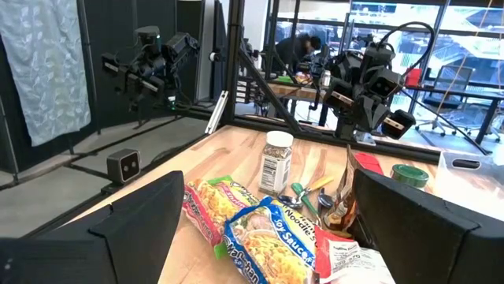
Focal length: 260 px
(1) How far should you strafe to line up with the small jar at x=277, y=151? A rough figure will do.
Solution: Right by 3 cm.
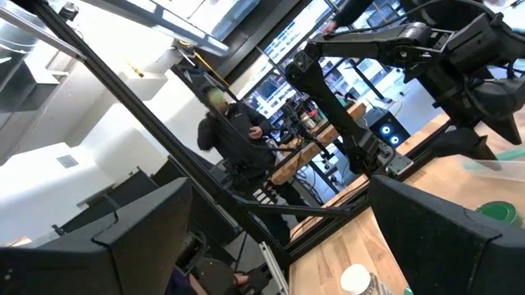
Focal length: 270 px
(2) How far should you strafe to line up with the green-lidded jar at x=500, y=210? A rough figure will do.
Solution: Right by 26 cm.
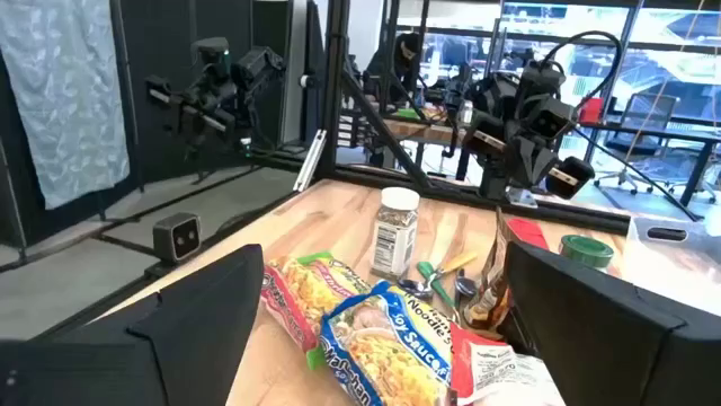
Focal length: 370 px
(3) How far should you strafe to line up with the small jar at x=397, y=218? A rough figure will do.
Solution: Right by 3 cm.
